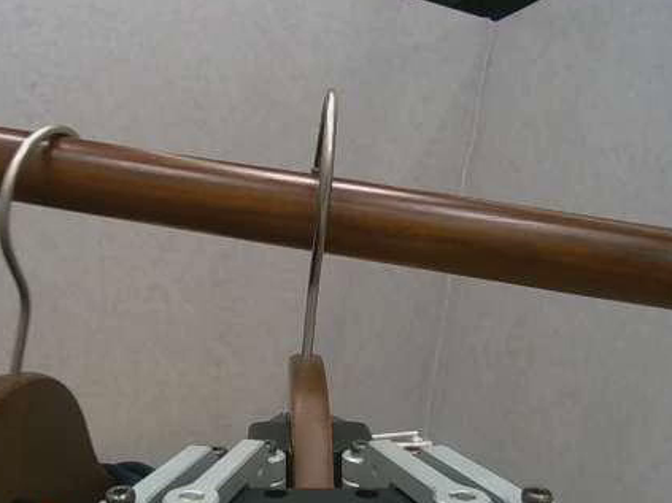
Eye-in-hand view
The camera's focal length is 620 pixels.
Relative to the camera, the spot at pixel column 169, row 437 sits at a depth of 1423 millimeters.
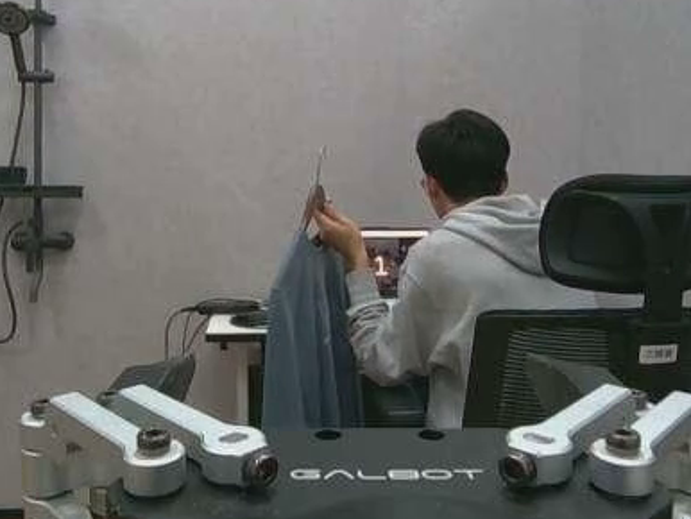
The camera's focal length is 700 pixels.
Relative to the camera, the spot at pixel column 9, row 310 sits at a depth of 2269 millimeters.
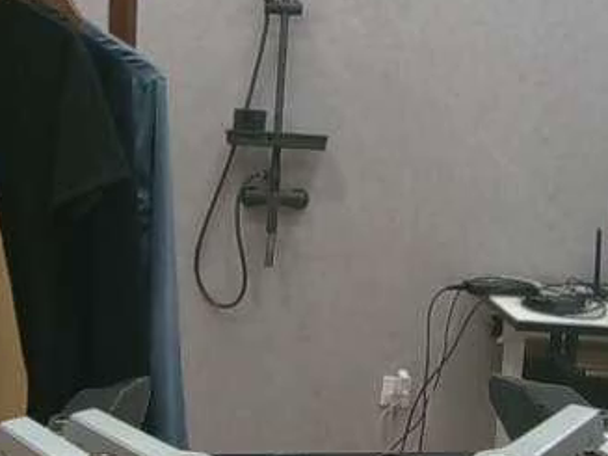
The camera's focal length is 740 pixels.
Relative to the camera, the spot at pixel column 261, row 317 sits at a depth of 2159 millimeters.
